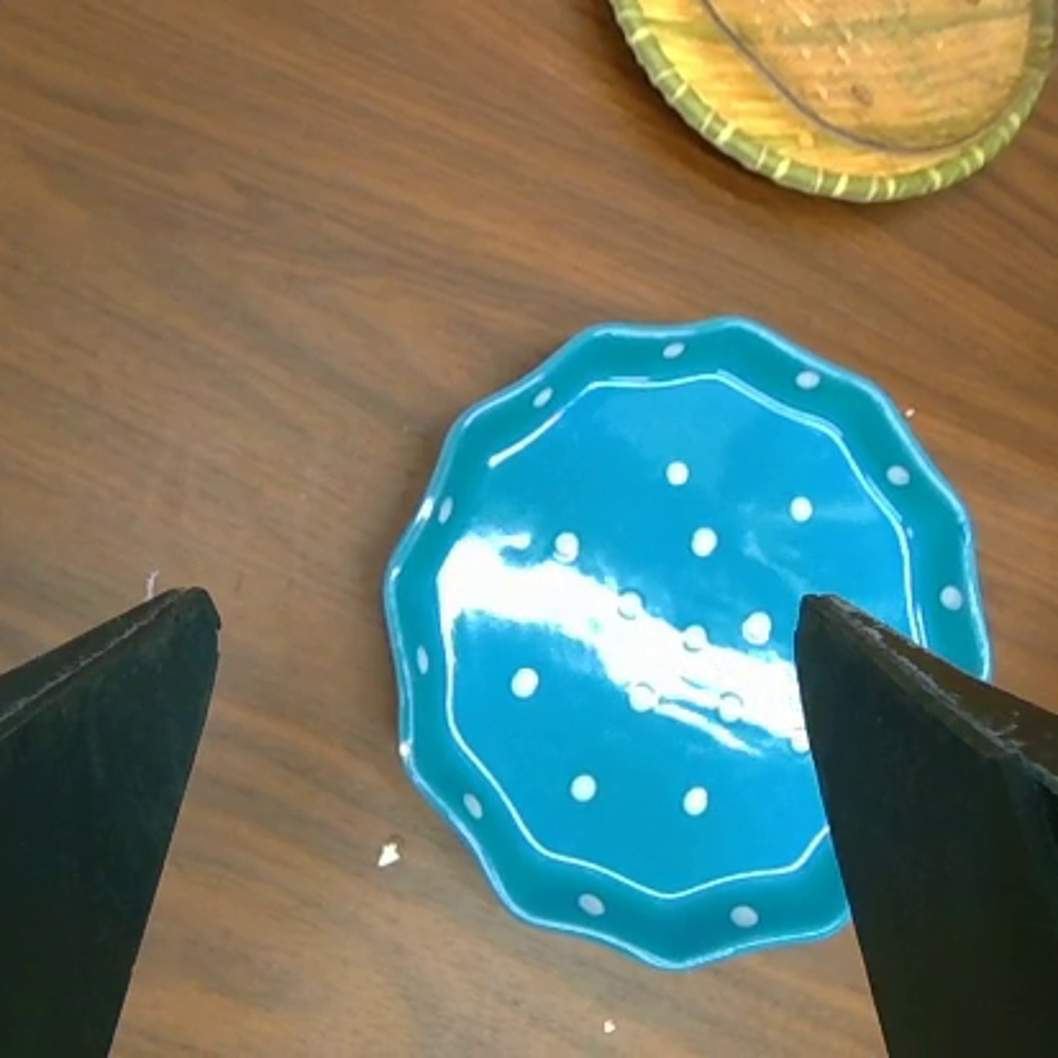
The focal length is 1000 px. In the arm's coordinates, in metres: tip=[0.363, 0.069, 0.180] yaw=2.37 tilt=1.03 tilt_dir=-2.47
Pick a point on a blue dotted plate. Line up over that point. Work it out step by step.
Blue dotted plate: at (631, 518)
Spot straight below the gripper: (417, 622)
Offset right in the picture ≈ 0.068 m
Offset up in the picture ≈ 0.033 m
Picture right, in the arm's axes = (cos(yaw), sin(yaw)) = (cos(2.37), sin(2.37)) = (-0.717, 0.697)
Picture up, in the arm's axes = (-sin(yaw), cos(yaw)) = (-0.697, -0.717)
Move = offset right × picture right + offset up × picture up = 0.068 × (-0.717, 0.697) + 0.033 × (-0.697, -0.717) = (-0.072, 0.024) m
New position = tip + move = (0.363, 0.069) + (-0.072, 0.024) = (0.291, 0.093) m
Length of the move = √((-0.072)² + 0.024²) = 0.076 m
Lined up before the move (within 0.02 m)? 0.076 ≥ 0.02, so no
